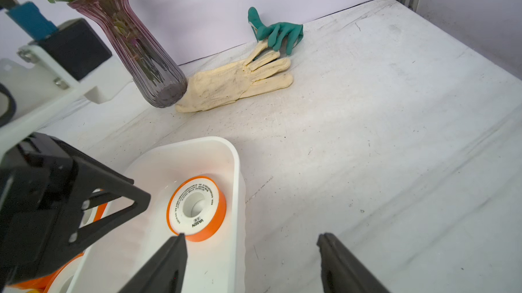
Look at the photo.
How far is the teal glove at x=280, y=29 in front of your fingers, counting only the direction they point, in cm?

Approx. 39.5 centimeters.

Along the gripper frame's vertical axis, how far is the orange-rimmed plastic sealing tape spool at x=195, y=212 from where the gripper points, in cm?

10.4 centimeters down.

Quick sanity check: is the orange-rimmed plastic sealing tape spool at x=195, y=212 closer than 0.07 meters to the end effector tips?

No.

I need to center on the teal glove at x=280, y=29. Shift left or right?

Right.

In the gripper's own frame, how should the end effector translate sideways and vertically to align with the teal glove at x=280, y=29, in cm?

6.2 centimeters right, 9.0 centimeters up.

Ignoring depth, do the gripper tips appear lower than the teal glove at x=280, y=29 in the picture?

Yes.

